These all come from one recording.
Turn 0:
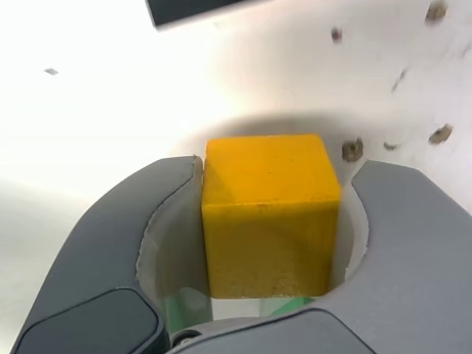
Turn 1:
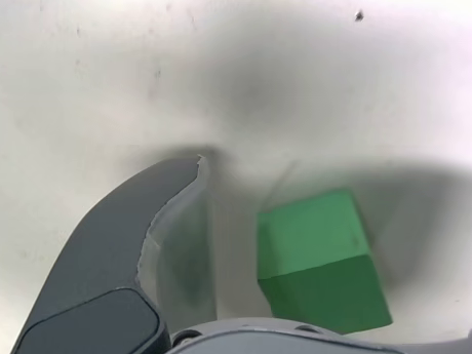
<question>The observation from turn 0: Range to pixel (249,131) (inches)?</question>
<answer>7.7 in.</answer>
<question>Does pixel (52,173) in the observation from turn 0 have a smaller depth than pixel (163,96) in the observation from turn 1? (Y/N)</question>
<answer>N.</answer>
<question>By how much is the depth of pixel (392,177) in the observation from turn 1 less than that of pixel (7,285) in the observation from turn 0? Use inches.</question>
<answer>3.7 in.</answer>
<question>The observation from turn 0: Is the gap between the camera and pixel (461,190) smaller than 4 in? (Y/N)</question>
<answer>N.</answer>
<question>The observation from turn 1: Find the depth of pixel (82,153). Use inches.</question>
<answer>6.2 in.</answer>
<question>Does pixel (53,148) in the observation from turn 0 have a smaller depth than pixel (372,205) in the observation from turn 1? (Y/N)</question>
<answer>N.</answer>
